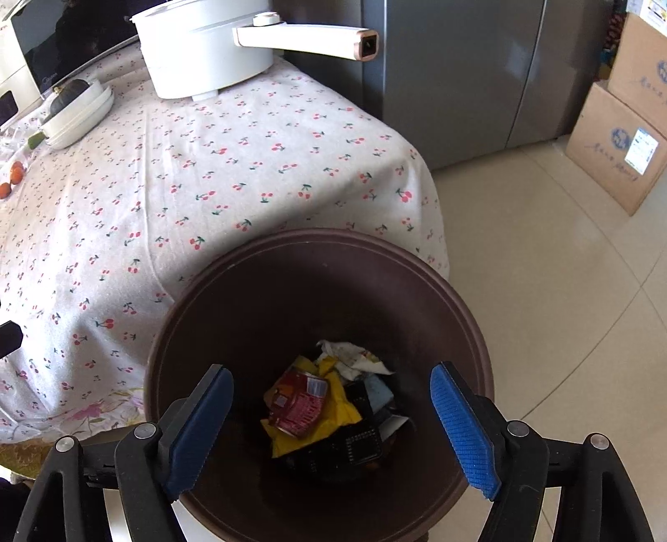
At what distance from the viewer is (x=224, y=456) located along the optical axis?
25.7 centimetres

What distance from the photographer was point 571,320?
48.4cm

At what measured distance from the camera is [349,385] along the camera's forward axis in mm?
398

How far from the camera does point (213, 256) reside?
0.23 metres

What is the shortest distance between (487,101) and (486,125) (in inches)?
2.89

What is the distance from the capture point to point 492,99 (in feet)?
1.73

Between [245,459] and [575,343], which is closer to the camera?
[245,459]

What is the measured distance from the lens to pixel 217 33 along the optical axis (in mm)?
302

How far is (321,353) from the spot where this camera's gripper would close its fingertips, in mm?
302

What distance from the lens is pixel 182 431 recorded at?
71 mm

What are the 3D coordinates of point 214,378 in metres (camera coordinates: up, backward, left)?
(-0.034, -0.097, 0.042)

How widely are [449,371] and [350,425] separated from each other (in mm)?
306

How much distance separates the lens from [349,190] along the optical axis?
26.5cm

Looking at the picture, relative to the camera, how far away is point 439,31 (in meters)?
0.36

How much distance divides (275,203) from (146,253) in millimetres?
115

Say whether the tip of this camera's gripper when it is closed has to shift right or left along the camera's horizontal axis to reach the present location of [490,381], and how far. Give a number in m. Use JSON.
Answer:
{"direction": "right", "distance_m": 0.108}

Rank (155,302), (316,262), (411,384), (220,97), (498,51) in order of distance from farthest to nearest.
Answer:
(498,51)
(220,97)
(411,384)
(316,262)
(155,302)

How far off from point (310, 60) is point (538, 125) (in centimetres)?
67.4

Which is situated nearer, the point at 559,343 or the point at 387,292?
the point at 387,292

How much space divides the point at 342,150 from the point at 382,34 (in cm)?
26.4

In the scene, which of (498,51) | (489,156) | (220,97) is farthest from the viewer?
(489,156)

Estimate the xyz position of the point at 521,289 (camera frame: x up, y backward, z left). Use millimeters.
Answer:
(-17, -527, -372)

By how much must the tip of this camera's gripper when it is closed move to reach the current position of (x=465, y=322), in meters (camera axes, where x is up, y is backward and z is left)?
(0.005, -0.083, -0.097)

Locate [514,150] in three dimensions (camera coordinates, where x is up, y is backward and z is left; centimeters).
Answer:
(40.5, -76.6, -56.1)

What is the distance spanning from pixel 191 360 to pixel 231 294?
2.82 inches

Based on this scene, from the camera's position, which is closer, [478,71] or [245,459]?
[245,459]

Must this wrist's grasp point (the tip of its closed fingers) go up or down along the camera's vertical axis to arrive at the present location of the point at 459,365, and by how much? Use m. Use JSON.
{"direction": "down", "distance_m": 0.030}
